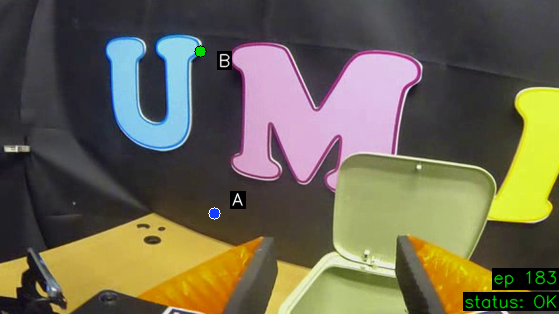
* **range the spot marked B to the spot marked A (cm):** 46.4
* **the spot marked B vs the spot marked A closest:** spot marked B
